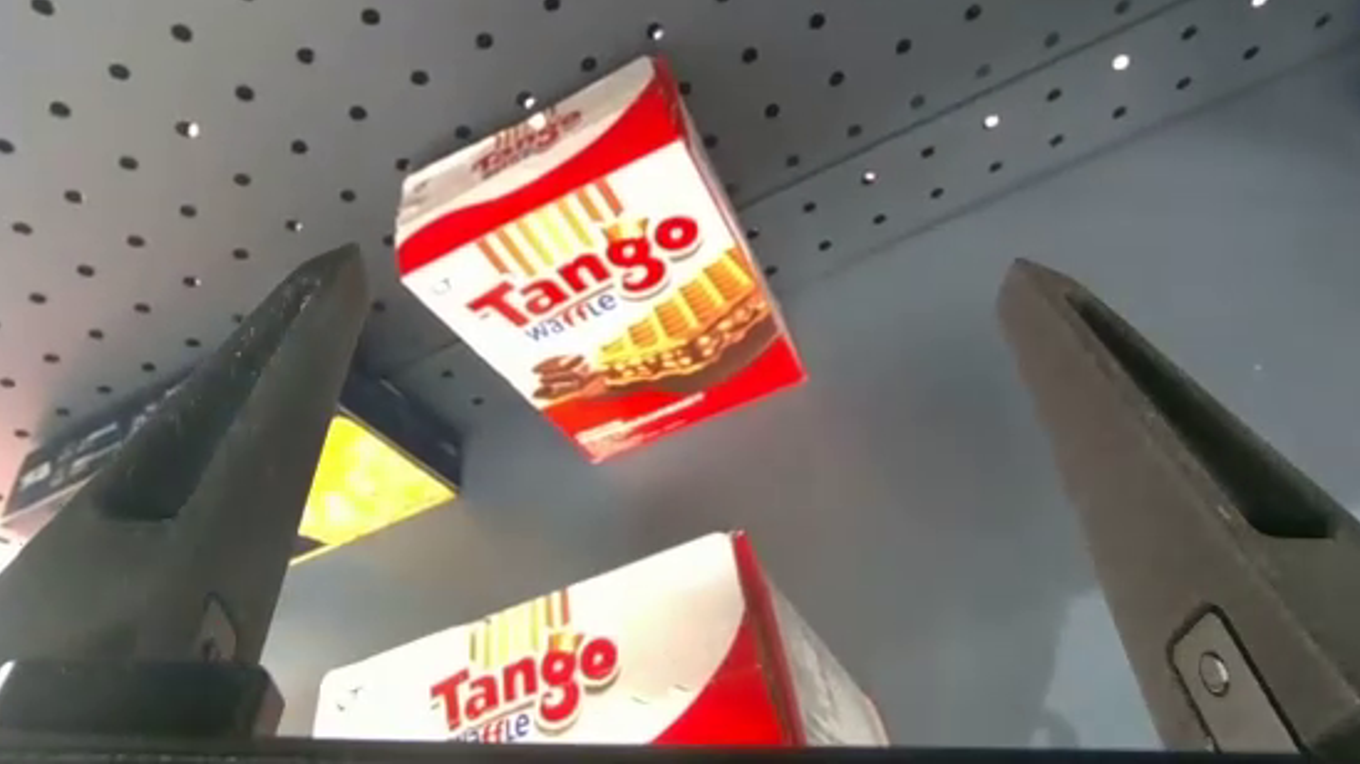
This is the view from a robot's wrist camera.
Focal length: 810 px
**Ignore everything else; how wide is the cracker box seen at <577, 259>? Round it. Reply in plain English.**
Probably around 10 centimetres.

